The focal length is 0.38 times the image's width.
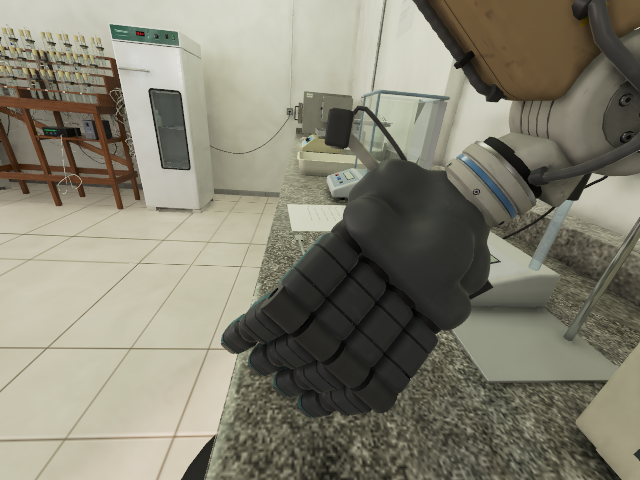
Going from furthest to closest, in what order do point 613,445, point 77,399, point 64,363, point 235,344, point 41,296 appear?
point 41,296 > point 64,363 > point 77,399 > point 613,445 > point 235,344

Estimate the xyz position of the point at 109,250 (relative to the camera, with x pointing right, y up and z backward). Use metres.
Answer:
(-1.794, -0.090, -2.246)

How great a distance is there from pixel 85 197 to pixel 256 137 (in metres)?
2.297

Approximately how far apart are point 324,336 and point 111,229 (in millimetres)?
3197

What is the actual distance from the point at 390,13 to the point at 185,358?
270.1 centimetres

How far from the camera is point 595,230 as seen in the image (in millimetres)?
591

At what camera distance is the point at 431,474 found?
0.725 feet

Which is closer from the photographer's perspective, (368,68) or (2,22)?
(368,68)

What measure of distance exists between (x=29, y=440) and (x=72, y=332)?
0.587 meters

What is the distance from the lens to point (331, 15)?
3.105m

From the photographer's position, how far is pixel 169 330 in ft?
4.965

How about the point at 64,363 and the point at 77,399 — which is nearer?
the point at 77,399

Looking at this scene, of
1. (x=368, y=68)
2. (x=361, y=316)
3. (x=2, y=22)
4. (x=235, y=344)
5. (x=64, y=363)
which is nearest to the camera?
(x=361, y=316)

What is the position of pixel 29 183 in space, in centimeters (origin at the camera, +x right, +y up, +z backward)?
(-404.8, 78.7, -367.1)

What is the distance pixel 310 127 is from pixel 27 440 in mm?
2880

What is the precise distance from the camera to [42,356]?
1302 mm

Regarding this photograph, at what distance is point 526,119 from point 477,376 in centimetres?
28.3

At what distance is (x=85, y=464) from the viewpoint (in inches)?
36.83

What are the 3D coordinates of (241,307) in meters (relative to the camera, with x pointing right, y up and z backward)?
(-0.517, -0.445, -1.736)

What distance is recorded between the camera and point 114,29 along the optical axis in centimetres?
237.0

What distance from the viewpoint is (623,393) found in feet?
0.718

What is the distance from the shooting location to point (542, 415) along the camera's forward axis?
0.903 feet

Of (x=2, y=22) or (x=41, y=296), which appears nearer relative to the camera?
(x=41, y=296)
